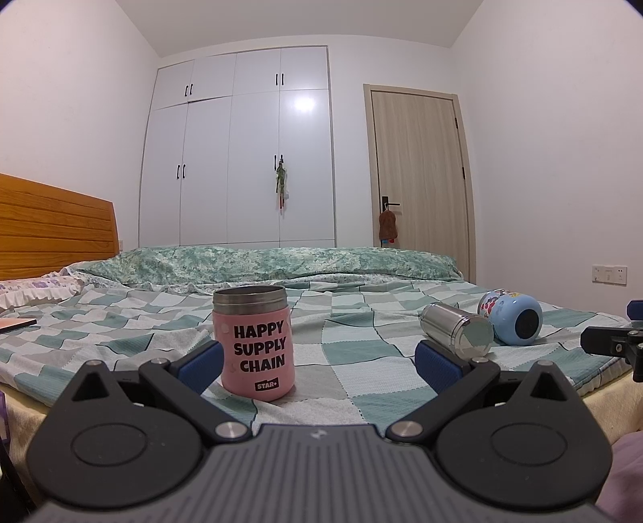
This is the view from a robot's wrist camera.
What depth would a depth sensor at the camera report for pixel 352,296? Answer: Approximately 0.95 m
Can you estimate how far pixel 347,351 is from pixel 172,168? Answer: Approximately 2.50 m
Compare the depth of pixel 172,168 and pixel 347,351; which is closer to the camera? Answer: Pixel 347,351
